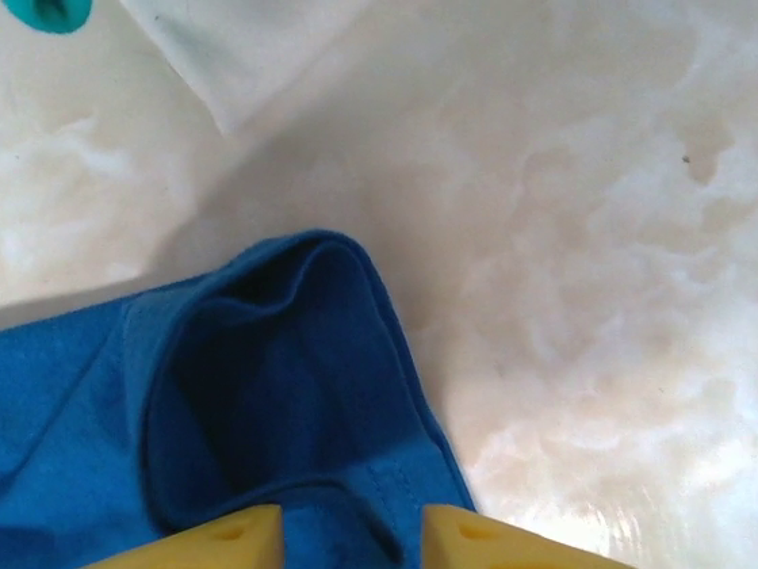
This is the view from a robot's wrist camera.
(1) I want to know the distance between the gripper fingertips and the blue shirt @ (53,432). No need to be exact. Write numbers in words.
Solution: Seven centimetres.
